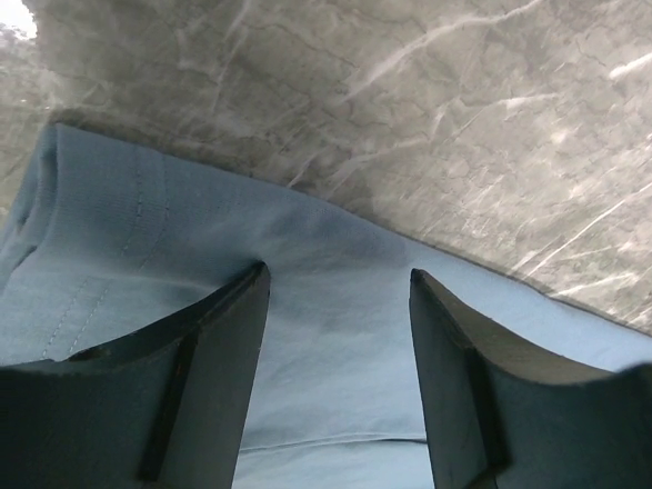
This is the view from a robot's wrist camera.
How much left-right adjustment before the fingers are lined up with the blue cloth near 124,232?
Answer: Left by 2.3 in
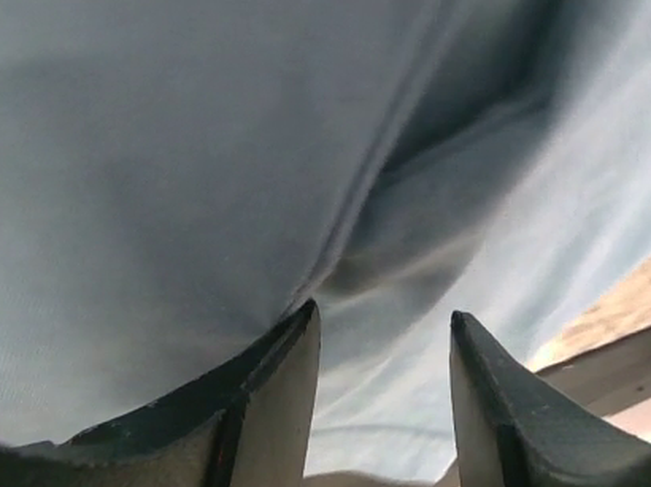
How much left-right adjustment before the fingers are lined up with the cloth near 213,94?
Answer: Left by 0.9 in
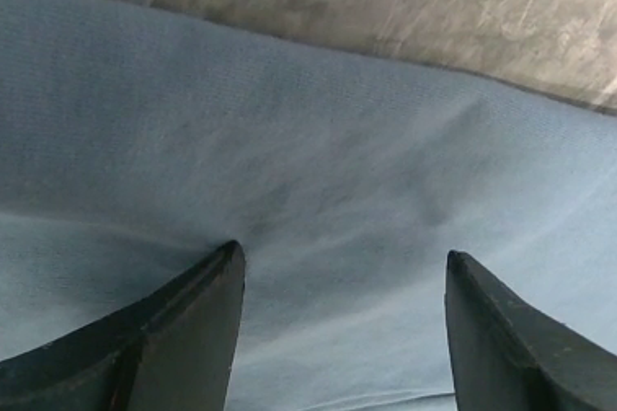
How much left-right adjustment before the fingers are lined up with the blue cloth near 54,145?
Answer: Left by 1.9 in
